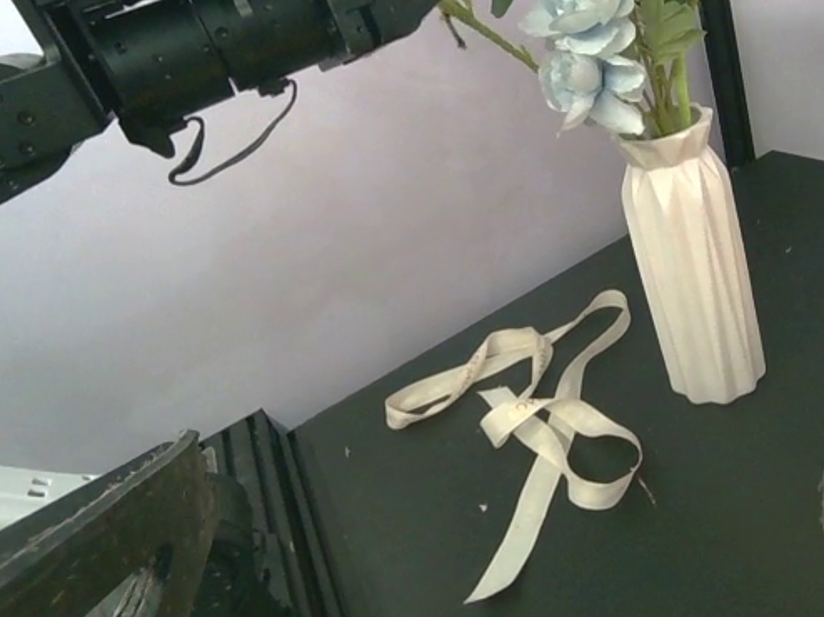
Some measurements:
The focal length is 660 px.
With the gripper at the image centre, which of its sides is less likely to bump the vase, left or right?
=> left
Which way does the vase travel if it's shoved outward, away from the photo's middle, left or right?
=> right
